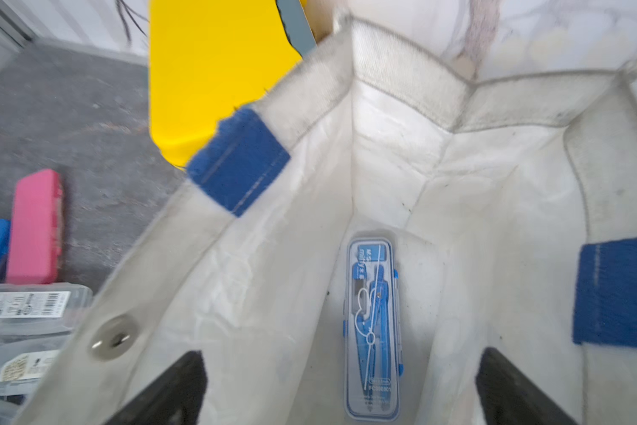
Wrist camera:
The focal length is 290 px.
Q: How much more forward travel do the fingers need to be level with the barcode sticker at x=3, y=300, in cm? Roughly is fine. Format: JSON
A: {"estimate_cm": 17}
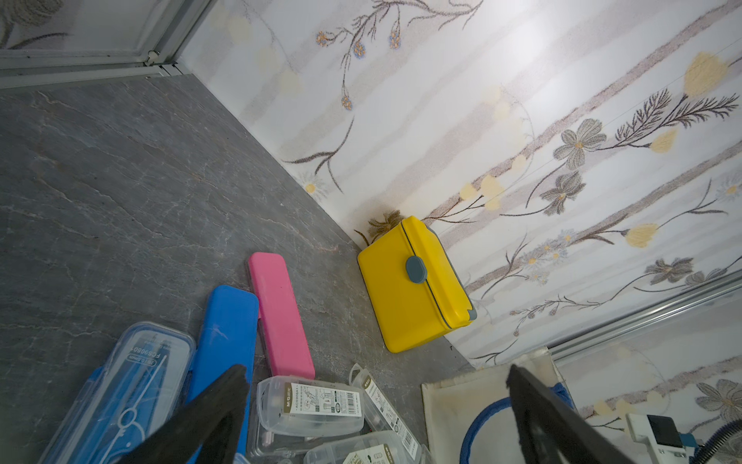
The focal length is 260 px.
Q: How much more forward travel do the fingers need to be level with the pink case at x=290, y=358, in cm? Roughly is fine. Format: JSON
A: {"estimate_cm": 13}
